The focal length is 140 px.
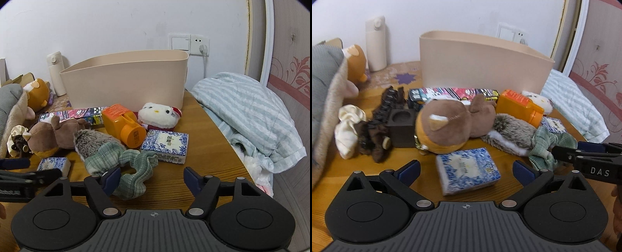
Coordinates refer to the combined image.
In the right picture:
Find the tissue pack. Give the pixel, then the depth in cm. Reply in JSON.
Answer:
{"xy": [468, 170], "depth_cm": 15.6}

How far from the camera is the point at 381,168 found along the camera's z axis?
0.151 meters

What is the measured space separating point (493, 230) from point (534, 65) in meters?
0.285

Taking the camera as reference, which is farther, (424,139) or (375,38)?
(375,38)

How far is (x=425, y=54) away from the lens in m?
0.228

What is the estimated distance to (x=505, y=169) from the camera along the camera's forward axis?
0.181 m

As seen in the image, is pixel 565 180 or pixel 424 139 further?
pixel 424 139

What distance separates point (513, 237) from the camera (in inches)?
1.55

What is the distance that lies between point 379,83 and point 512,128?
1.056 ft

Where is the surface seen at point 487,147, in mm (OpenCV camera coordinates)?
(31, 29, 205)

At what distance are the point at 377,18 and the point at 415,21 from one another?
0.138 m

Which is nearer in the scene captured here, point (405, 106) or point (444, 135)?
point (444, 135)

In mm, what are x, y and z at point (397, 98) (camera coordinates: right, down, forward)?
(-104, -44, 200)

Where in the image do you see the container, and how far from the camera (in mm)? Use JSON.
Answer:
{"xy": [482, 64], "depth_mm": 239}

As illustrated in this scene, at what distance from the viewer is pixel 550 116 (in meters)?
0.303

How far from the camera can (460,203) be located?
2.41 inches

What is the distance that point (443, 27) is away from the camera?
407 millimetres

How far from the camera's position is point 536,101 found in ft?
0.826

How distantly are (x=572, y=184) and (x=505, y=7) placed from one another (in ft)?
2.040
